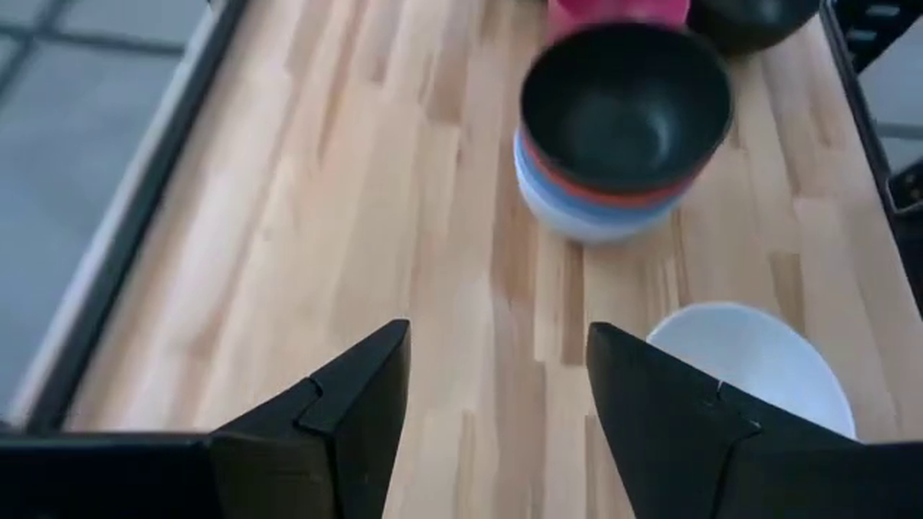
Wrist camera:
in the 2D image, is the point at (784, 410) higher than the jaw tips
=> no
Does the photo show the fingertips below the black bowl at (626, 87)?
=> yes
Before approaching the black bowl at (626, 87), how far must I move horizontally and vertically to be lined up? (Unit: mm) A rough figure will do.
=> right 130 millimeters, up 62 millimeters
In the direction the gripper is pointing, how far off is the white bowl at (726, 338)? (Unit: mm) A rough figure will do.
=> roughly 224 millimeters
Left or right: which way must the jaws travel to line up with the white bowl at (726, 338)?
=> right
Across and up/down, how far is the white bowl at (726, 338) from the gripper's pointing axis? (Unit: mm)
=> right 192 millimeters, down 122 millimeters
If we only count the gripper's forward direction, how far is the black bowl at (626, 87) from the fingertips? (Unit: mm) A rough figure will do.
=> roughly 337 millimeters
